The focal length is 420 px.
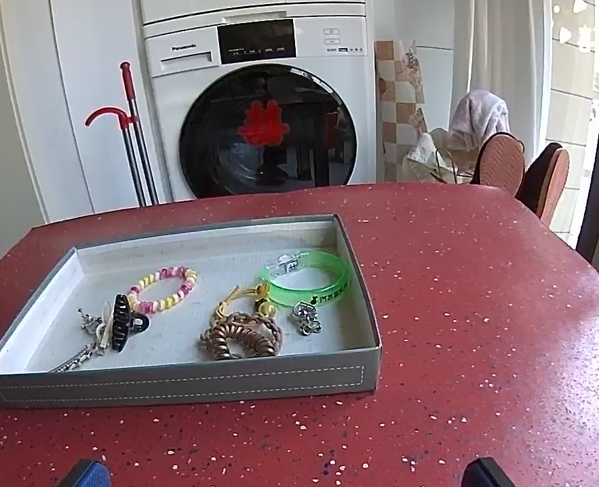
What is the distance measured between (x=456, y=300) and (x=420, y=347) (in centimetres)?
7.6

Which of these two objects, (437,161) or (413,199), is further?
(437,161)

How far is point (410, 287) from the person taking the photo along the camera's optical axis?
362 millimetres

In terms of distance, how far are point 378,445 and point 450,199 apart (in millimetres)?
413

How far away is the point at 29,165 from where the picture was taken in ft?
2.713

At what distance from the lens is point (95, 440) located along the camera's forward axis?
22.3 centimetres

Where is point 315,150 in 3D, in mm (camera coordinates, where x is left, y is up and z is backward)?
(-45, 268, -1173)

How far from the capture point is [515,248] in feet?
1.385

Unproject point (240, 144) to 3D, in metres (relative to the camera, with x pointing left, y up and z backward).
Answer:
(0.161, 0.283, -1.149)

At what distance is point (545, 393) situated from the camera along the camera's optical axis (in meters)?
0.237

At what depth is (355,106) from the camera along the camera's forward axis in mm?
1135

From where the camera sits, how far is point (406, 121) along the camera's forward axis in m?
1.223

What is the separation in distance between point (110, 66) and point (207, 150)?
38.8 centimetres

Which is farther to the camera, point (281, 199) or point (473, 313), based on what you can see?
point (281, 199)

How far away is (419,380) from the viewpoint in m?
0.258

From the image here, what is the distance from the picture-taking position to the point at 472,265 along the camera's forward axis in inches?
15.45

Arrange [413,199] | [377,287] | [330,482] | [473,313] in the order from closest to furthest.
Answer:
1. [330,482]
2. [473,313]
3. [377,287]
4. [413,199]

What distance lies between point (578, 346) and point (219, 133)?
1036 millimetres

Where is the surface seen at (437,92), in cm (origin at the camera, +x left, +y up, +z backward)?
(-44.5, 51.5, -126.2)

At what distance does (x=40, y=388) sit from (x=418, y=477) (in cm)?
25.3

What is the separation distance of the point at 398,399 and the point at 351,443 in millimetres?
46

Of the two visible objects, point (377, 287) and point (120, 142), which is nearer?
point (377, 287)

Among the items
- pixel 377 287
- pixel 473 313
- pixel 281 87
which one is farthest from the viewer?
pixel 281 87
